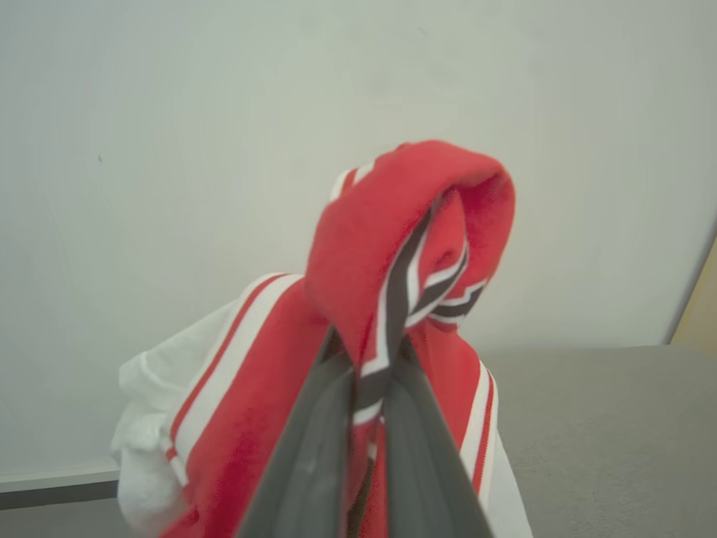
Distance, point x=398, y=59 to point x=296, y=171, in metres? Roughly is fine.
That's roughly 0.22 metres.

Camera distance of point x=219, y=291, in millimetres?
591 millimetres or so.

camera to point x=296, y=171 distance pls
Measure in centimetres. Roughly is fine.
Point x=296, y=171 sits about 56 centimetres away.

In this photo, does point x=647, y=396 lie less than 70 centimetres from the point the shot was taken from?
yes

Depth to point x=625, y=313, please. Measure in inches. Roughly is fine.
32 inches.

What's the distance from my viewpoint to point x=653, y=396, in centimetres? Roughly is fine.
About 46 centimetres from the camera.

